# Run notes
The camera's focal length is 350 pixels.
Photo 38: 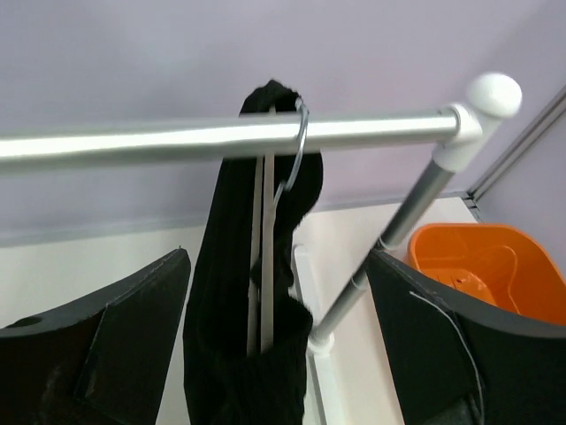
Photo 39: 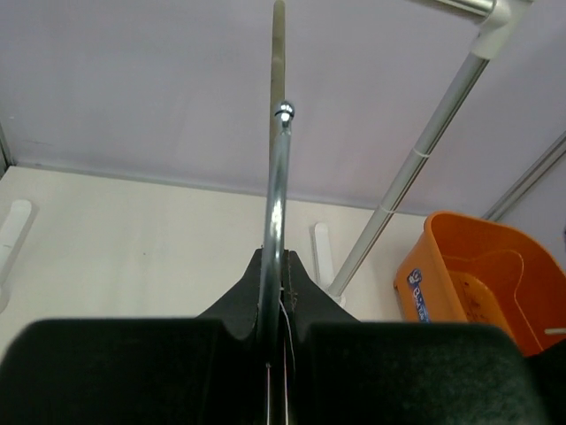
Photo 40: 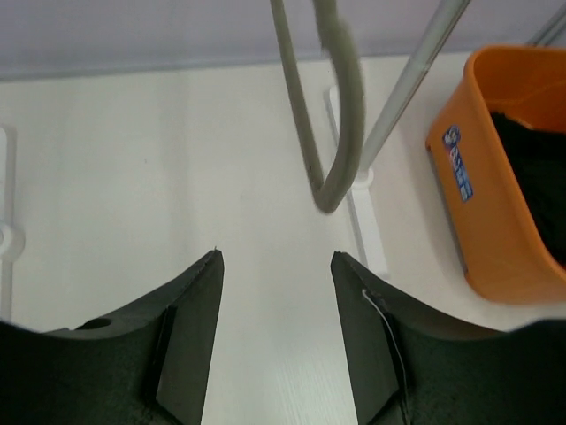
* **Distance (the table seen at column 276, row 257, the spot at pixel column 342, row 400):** 21 centimetres.
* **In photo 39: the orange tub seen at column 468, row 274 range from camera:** 75 centimetres.
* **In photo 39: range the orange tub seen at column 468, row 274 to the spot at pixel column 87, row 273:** 75 centimetres.
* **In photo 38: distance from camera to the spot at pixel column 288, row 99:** 28 centimetres.
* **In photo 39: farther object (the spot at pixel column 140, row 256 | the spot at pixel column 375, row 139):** The spot at pixel column 375, row 139.
